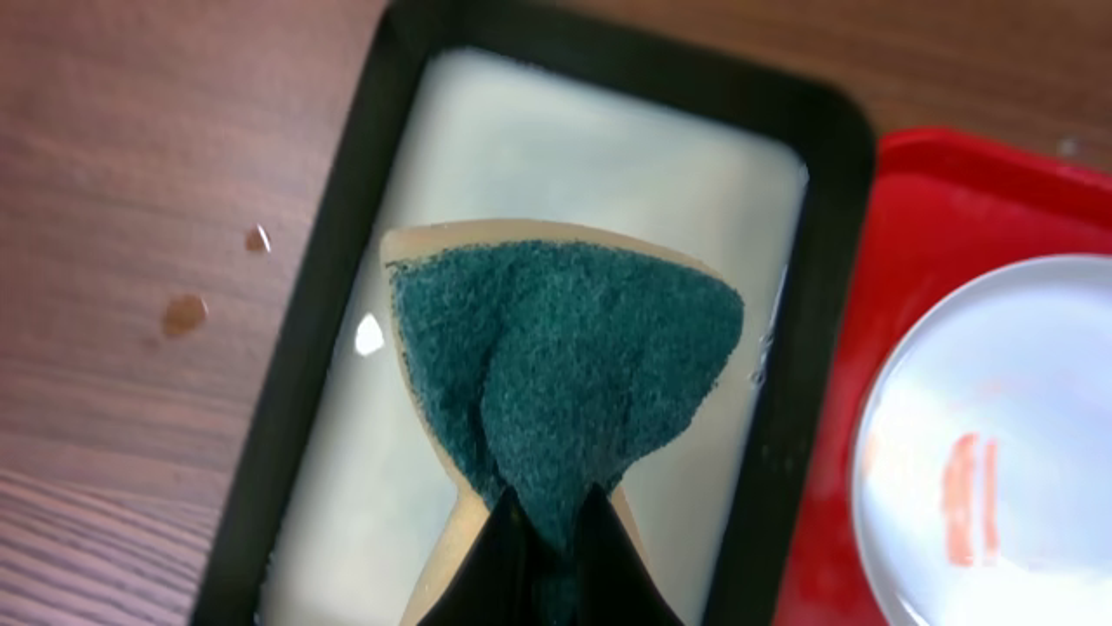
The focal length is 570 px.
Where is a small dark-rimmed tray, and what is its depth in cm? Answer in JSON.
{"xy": [704, 84], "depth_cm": 22.2}
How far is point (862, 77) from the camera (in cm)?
25.2
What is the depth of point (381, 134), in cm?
22.0
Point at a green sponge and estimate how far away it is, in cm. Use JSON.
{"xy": [569, 336], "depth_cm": 9.4}
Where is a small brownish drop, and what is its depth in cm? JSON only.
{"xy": [186, 312], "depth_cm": 22.9}
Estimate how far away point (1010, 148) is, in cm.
23.3
